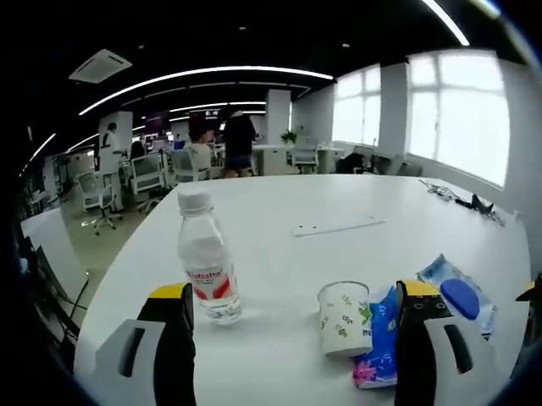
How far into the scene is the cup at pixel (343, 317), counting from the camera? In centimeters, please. 15.2 cm.
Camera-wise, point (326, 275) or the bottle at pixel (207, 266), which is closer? The bottle at pixel (207, 266).
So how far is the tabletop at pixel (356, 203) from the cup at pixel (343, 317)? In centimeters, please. 51.7 cm.
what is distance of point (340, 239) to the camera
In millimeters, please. 396 mm.
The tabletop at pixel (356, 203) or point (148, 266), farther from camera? The tabletop at pixel (356, 203).
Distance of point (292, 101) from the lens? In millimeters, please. 5787 mm.
